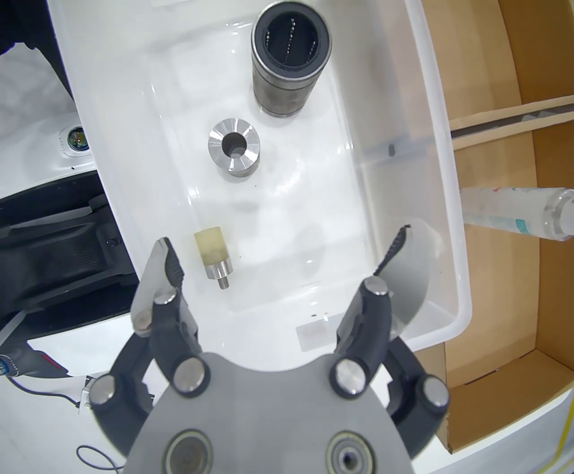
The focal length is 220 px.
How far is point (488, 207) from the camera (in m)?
0.184
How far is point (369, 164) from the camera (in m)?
0.202
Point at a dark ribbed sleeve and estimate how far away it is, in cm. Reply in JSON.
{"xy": [290, 58], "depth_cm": 16.4}
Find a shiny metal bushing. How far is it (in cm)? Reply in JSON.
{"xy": [233, 145], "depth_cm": 16.9}
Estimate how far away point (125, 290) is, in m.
0.548
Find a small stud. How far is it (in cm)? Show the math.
Position in the image: (212, 254)
Endpoints: (206, 229), (225, 288)
Size in the image = √((225 − 206)² + (288 − 229)²) = 62 px
Actual size ≈ 6.4 cm
Distance from the camera = focal length × actual size / size in the image = 220 × 6.4 / 62 = 22.7 cm
